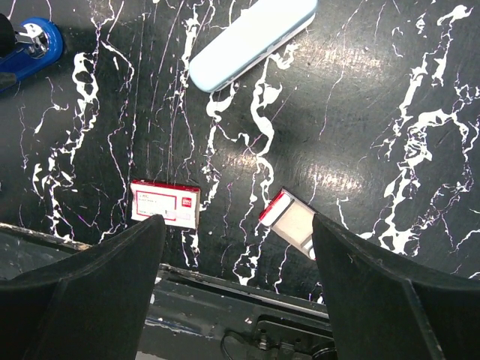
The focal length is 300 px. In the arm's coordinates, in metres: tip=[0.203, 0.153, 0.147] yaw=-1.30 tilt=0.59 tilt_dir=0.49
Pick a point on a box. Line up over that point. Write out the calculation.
Box: at (175, 202)
Where the gripper would land: (259, 163)
Gap right in the picture ≈ -0.080 m
Gap up in the picture ≈ -0.038 m
Picture right, in the arm's axes = (cos(yaw), sin(yaw)) = (cos(-1.30), sin(-1.30)) = (0.267, -0.964)
Picture up, in the arm's axes = (-sin(yaw), cos(yaw)) = (0.964, 0.267)
Move = gap right × picture right + gap up × picture up = -0.080 × (0.267, -0.964) + (-0.038) × (0.964, 0.267) = (-0.058, 0.067) m
Target = tip + move = (0.203, 0.153) + (-0.058, 0.067) = (0.145, 0.220) m
Distance to move = √((-0.058)² + 0.067²) = 0.089 m
Lined up already (within 0.02 m)? 0.089 ≥ 0.02, so no
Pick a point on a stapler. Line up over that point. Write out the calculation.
Stapler: at (31, 44)
Where the gripper would land: (259, 163)
Gap right in the picture ≈ -0.197 m
Gap up in the picture ≈ 0.103 m
Picture right, in the arm's axes = (cos(yaw), sin(yaw)) = (cos(-1.30), sin(-1.30)) = (0.267, -0.964)
Picture up, in the arm's axes = (-sin(yaw), cos(yaw)) = (0.964, 0.267)
Move = gap right × picture right + gap up × picture up = -0.197 × (0.267, -0.964) + 0.103 × (0.964, 0.267) = (0.047, 0.217) m
Target = tip + move = (0.203, 0.153) + (0.047, 0.217) = (0.250, 0.370) m
Distance to move = √(0.047² + 0.217²) = 0.222 m
Lined up already (within 0.02 m)? 0.222 ≥ 0.02, so no
